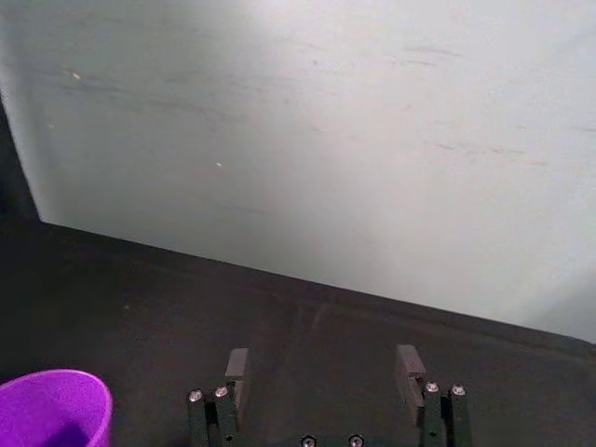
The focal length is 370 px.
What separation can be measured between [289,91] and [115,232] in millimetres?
550

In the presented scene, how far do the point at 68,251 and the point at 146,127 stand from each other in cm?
38.8

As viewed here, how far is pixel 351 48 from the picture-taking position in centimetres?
61.2

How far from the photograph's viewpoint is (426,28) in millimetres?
573

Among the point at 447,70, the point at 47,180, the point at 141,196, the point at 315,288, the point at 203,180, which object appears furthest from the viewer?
the point at 47,180

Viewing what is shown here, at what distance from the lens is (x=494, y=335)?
1.257ft

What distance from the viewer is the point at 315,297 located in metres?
0.416

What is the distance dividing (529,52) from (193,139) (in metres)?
0.602

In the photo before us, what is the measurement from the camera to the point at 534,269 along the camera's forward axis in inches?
26.89

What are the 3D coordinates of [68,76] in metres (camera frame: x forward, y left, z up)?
(0.762, 0.480, 0.309)

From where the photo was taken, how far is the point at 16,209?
0.792 metres

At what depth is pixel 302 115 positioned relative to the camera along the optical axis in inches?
26.55

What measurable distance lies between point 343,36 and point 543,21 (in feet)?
0.963

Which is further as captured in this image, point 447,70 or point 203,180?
point 203,180

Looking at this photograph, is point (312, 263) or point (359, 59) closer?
point (359, 59)

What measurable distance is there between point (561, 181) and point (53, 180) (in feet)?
3.500

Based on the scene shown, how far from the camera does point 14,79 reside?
2.614 ft

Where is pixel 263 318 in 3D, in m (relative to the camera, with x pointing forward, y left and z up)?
(0.380, 0.035, -0.098)

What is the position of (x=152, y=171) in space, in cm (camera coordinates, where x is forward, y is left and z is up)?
(79.6, 31.6, 11.4)

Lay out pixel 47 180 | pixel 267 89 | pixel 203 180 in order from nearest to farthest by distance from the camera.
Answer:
pixel 267 89
pixel 203 180
pixel 47 180

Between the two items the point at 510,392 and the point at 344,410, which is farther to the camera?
the point at 510,392

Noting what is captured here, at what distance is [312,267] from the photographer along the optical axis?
2.601ft

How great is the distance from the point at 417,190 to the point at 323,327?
39.6cm
